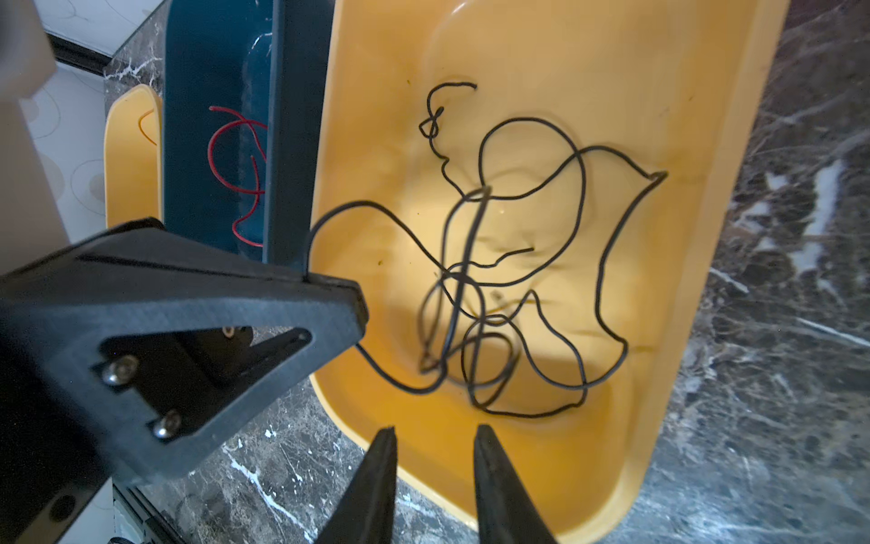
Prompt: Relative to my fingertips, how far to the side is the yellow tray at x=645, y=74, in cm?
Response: 9.5 to the right

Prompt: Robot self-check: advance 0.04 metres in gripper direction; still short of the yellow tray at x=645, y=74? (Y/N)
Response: Y

